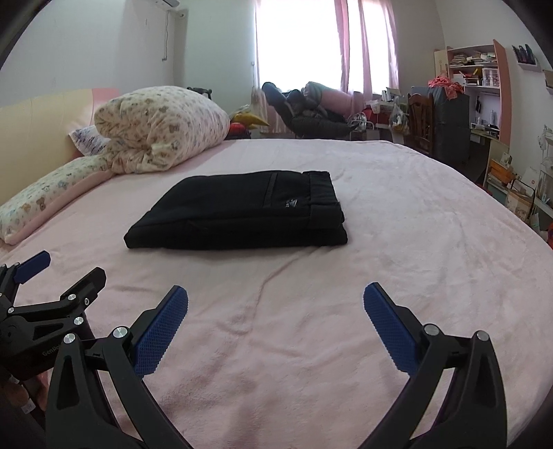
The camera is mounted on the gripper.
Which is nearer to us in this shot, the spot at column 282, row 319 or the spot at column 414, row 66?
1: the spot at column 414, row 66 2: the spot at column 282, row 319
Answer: 2
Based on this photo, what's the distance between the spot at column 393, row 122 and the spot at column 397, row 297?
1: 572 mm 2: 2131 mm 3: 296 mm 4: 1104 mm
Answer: 2
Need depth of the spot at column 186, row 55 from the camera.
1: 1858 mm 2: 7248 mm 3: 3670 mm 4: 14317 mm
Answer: 1
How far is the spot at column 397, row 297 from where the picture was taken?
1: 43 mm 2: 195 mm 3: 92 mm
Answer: 2
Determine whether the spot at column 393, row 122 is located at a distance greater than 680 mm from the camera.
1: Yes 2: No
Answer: 1
